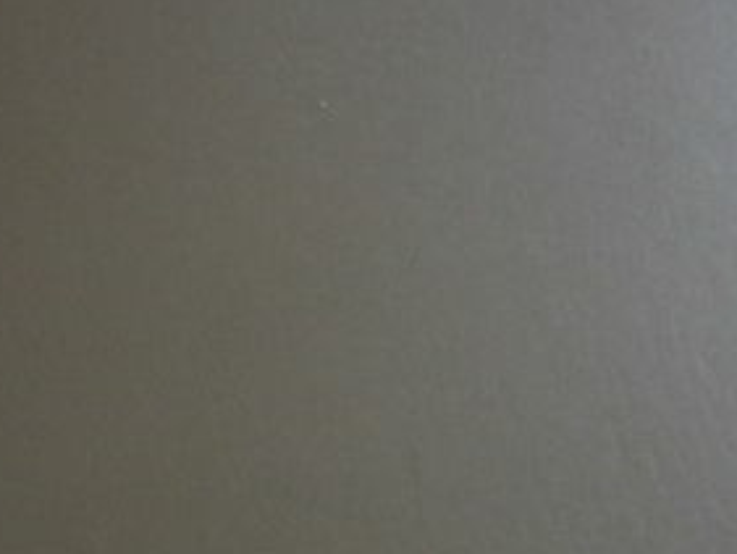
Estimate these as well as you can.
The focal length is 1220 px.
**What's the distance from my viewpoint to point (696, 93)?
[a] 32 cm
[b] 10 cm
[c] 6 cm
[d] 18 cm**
a

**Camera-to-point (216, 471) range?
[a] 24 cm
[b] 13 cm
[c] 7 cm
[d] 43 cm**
a

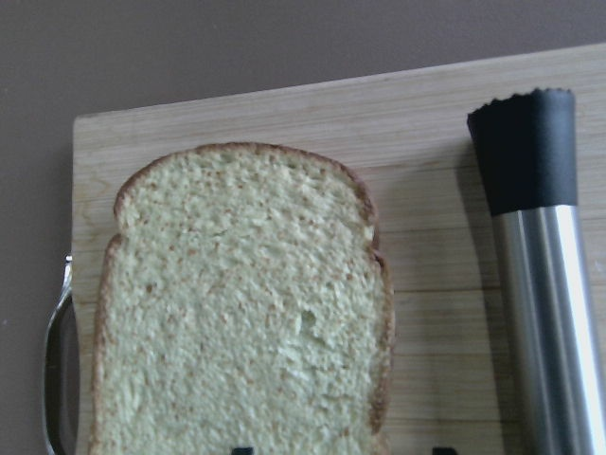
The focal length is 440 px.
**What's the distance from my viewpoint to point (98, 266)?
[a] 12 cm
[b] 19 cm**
b

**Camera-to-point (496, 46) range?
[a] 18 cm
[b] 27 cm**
a

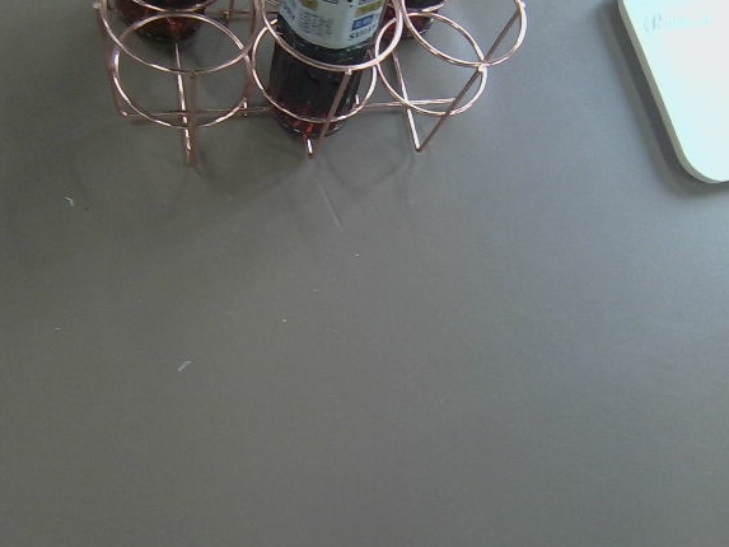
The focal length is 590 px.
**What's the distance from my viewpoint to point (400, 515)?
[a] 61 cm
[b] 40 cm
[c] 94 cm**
b

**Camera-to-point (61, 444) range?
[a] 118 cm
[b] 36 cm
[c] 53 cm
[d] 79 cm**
b

